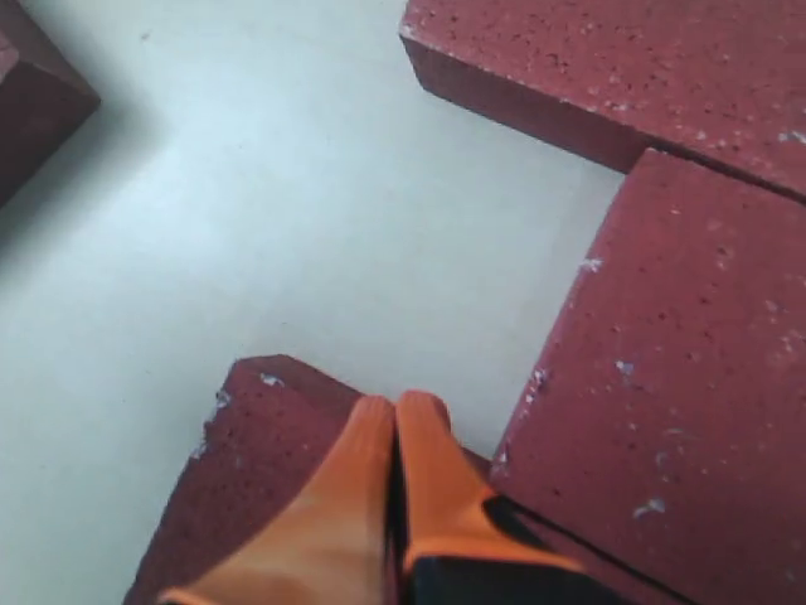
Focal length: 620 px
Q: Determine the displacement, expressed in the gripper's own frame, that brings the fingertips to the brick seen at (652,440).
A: Right 3.0 inches, down 1.6 inches, forward 2.2 inches.
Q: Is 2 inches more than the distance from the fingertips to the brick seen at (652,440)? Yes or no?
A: No.
